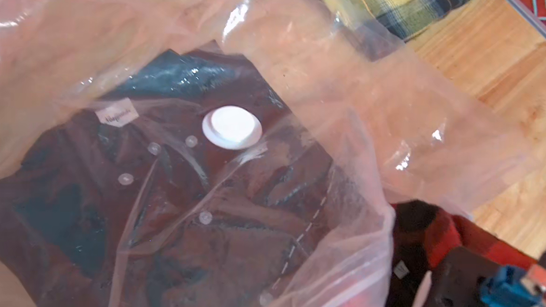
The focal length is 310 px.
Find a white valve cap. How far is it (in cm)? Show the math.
Location: (231, 125)
Edges: (202, 127), (261, 127)
Apparent size = 261 − 202 = 59 px
Physical size ≈ 6.0 cm
Depth = focal length × physical size / apparent size = 310 × 6.0 / 59 = 31.5 cm
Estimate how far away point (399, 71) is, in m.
0.382
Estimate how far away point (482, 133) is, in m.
0.375
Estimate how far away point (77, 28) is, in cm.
34.0
